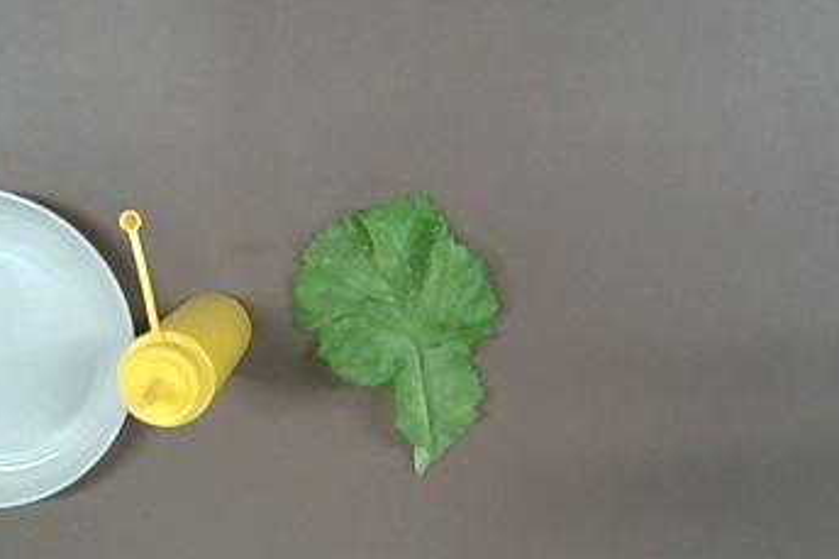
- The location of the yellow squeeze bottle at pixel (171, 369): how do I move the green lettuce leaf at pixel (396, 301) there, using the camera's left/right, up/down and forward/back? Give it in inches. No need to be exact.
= left 4, down 1, back 5
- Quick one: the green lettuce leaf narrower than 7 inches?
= Yes.
